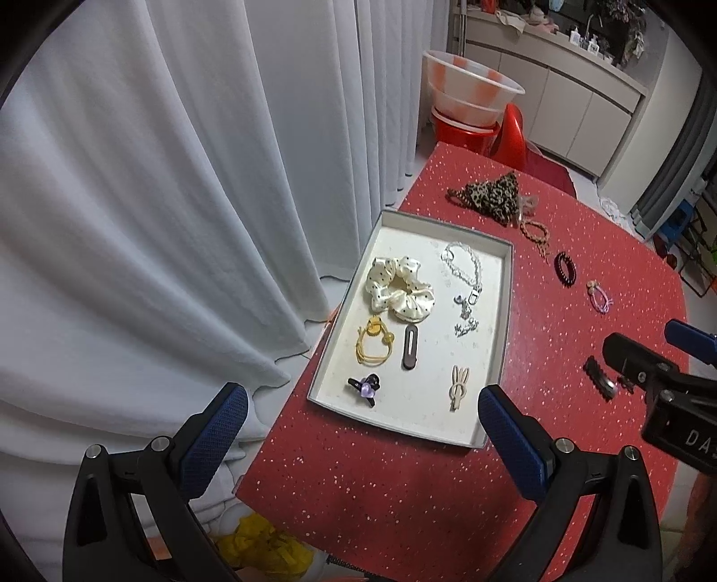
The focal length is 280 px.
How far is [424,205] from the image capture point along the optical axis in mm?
446

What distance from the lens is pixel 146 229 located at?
0.279m

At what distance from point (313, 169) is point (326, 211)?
5.72 inches

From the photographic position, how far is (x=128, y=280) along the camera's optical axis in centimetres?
25.9

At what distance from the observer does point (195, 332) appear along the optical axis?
1.359ft

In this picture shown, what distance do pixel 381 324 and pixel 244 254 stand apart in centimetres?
27.4

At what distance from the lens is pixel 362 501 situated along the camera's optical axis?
0.267 metres

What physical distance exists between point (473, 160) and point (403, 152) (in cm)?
60.4

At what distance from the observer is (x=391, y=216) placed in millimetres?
404

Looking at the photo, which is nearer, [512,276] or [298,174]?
[512,276]

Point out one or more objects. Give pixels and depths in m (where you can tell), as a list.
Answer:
- silver chain [464,270]
- shallow grey tray [503,311]: 0.339 m
- yellow hair tie [375,344]
- beige bunny clip [459,387]: 0.313 m
- purple-heart clip [365,387]: 0.302 m
- brown clip [410,346]: 0.339 m

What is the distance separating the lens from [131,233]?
26.0cm

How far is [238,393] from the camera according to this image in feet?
0.332

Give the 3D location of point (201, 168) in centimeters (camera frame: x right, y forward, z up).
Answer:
(-20.4, 27.9, 17.5)

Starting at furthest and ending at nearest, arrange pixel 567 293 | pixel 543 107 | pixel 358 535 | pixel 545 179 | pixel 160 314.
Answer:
1. pixel 543 107
2. pixel 545 179
3. pixel 567 293
4. pixel 160 314
5. pixel 358 535

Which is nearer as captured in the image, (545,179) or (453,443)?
(453,443)

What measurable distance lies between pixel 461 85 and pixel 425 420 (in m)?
1.127

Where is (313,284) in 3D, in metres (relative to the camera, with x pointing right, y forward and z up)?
(-0.131, 0.748, 0.056)
